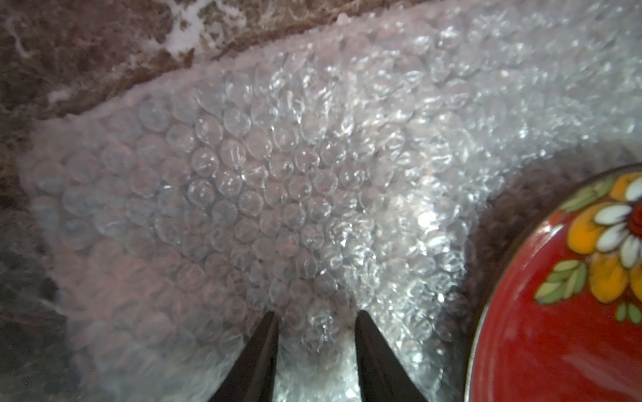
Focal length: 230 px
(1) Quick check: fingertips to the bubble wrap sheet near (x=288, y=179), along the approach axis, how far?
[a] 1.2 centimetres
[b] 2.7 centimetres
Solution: [b]
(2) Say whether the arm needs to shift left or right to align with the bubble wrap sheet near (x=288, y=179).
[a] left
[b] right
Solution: [a]
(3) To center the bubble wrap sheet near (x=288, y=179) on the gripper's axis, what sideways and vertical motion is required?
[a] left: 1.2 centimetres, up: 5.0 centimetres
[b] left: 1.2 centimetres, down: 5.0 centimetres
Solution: [a]
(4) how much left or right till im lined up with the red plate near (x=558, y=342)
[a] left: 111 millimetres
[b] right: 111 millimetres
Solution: [b]
